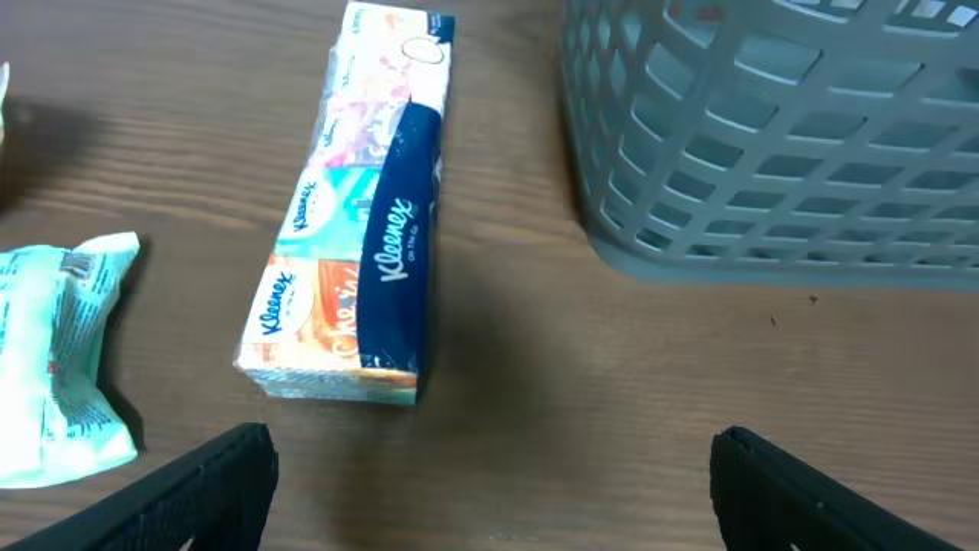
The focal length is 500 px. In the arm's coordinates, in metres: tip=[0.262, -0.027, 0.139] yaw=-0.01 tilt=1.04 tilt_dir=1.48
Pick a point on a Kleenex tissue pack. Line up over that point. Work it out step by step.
Kleenex tissue pack: pixel (334, 337)
Going straight down, the gripper lands at: (442, 536)
Offset right in the image ≈ -0.053 m
Offset up in the image ≈ 0.068 m
Image right, in the arm's axes = (cos(yaw), sin(yaw)) = (cos(-0.01), sin(-0.01)) = (1.000, -0.010)
Image up, in the arm's axes = (-sin(yaw), cos(yaw)) = (0.010, 1.000)
Move = offset right · image right + offset up · image up = -0.053 · (1.000, -0.010) + 0.068 · (0.010, 1.000) = (-0.052, 0.069) m
Target = tip + move = (0.262, -0.027) + (-0.052, 0.069) = (0.210, 0.042) m
Length of the move = √((-0.052)² + 0.069²) = 0.086 m
Lined up before the move (within 0.02 m)? 0.086 ≥ 0.02, so no
